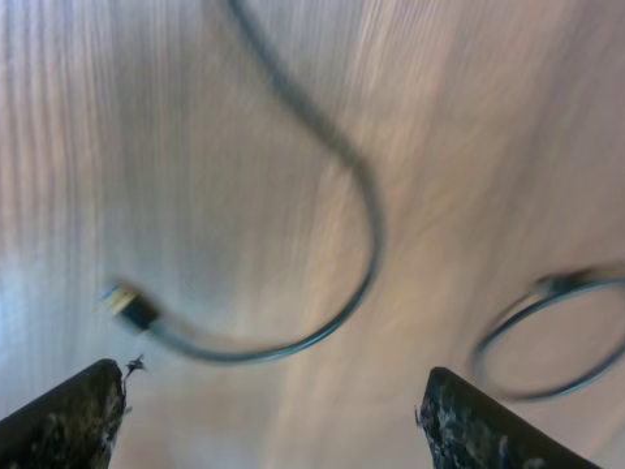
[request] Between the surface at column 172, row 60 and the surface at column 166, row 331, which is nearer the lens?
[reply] surface at column 172, row 60
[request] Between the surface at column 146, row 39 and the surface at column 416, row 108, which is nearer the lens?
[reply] surface at column 146, row 39
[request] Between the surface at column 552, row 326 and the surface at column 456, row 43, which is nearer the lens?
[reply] surface at column 456, row 43
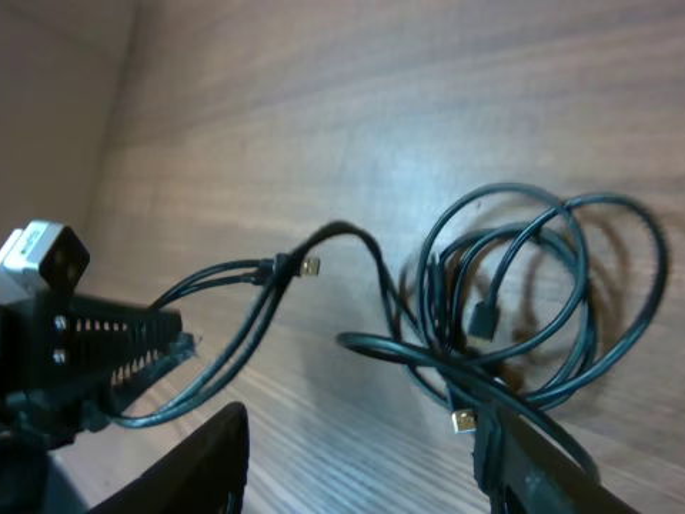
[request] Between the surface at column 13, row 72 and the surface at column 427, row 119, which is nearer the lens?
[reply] surface at column 427, row 119
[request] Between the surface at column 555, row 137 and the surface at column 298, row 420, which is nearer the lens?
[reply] surface at column 555, row 137
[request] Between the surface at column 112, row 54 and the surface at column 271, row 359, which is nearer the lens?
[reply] surface at column 271, row 359
